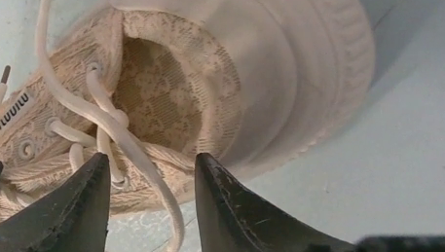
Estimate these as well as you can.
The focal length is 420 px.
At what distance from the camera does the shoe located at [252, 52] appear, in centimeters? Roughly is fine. Somewhere near 13 cm.
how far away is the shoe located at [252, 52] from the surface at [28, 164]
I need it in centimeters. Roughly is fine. My estimate is 11 cm.
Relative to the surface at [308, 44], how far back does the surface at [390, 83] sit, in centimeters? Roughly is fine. By about 4 cm.
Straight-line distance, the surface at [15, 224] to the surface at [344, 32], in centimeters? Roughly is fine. The distance is about 11 cm.
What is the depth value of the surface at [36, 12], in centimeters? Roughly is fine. That's 24 cm.
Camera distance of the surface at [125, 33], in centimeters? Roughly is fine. That's 15 cm.
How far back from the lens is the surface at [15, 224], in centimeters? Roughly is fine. Roughly 8 cm from the viewpoint.
